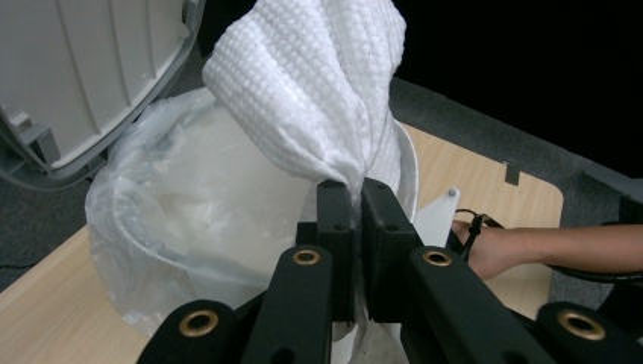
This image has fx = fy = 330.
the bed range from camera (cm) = Not in this picture
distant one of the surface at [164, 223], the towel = surface at [164, 223]
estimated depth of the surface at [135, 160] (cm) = 22.9
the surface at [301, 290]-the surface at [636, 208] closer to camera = surface at [301, 290]
